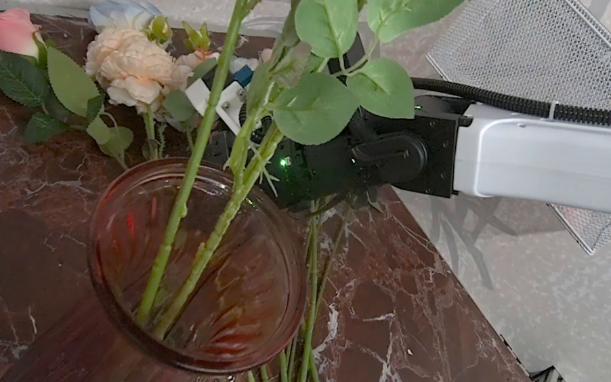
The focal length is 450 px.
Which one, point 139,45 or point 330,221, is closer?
point 139,45

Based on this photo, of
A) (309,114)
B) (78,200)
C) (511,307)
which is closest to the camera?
(309,114)

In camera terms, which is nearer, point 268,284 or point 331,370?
point 268,284

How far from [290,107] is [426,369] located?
45.8cm

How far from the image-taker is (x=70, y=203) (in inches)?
17.17

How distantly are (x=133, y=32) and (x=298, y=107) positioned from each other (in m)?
0.38

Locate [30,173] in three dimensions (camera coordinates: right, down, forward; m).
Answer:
(-0.239, -0.017, 0.433)

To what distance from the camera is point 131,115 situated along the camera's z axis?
53.1 cm

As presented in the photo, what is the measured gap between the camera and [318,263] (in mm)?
558

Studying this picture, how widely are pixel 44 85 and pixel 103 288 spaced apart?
1.154ft

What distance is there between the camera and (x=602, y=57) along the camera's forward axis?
564 millimetres

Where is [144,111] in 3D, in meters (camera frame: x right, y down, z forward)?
(-0.166, -0.080, 0.499)

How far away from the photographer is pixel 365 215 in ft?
2.22

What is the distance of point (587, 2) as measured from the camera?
59.5 cm

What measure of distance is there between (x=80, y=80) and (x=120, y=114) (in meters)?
0.06

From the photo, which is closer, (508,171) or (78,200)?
(508,171)

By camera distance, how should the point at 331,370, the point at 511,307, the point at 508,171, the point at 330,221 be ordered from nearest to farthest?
the point at 508,171, the point at 331,370, the point at 330,221, the point at 511,307

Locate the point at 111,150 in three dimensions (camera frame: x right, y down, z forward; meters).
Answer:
(-0.188, -0.040, 0.473)

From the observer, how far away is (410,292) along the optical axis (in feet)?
2.07

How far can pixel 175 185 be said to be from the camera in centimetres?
23.1

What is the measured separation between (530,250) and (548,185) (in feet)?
1.50

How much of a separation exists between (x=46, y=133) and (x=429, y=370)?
48.1 cm

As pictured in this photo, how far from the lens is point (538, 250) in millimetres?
701
